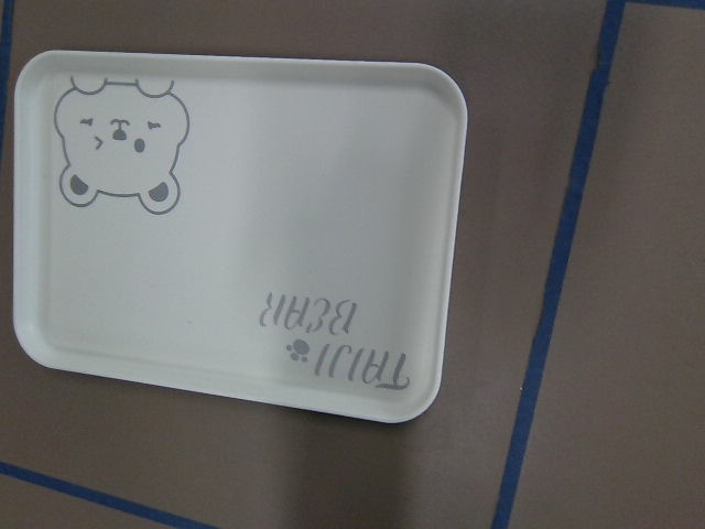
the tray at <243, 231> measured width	12.2 inches
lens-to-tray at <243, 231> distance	13.5 inches
